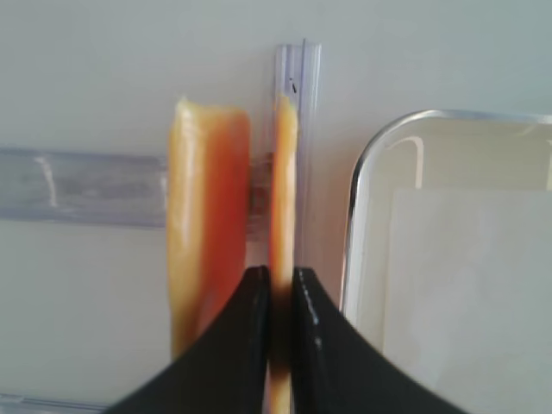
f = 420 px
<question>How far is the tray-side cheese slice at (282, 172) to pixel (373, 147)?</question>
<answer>96 millimeters</answer>
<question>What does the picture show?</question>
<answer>A close view of black gripper fingers at a thin orange-yellow slice, with another orange piece and clear plastic strips to the left and a pale tray on the right.</answer>
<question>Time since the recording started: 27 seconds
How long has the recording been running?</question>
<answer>27 seconds</answer>
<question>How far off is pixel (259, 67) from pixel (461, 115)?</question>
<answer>88 millimeters</answer>
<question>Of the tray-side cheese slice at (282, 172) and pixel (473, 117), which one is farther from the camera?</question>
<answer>pixel (473, 117)</answer>
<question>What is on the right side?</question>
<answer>A pale, shiny-rimmed tray</answer>
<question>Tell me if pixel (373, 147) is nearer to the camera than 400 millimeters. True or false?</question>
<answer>true</answer>
